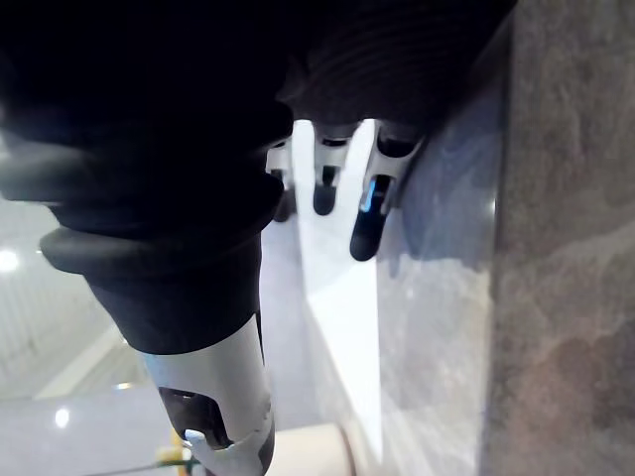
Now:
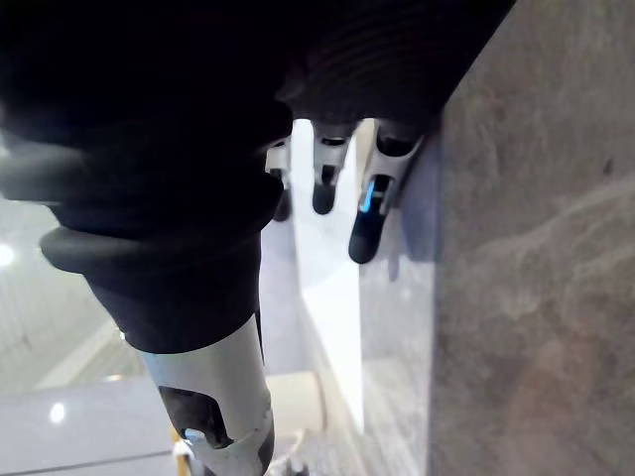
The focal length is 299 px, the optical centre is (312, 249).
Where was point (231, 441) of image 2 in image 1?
on the gripper
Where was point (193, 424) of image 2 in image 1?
on the gripper
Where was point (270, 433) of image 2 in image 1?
on the gripper
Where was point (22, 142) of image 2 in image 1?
on the gripper
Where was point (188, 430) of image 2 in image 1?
on the gripper
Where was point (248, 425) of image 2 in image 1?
on the gripper
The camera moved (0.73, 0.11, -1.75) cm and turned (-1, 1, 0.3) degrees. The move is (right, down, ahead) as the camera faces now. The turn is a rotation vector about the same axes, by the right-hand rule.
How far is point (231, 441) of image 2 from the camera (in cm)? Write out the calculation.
In image 1: it moves with the camera, so can't triangulate
Depth by eye ≈ 9.0 cm
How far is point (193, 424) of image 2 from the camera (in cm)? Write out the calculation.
In image 1: it moves with the camera, so can't triangulate
Depth by eye ≈ 8.2 cm
